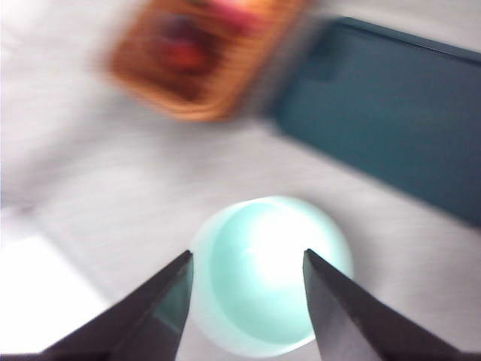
In the wrist view, the vertical jog that puts the tool tip in line with the teal bowl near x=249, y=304 is 149 millimeters down.
Along the tool axis, the teal bowl sits beyond the tool tip by 145 millimeters.
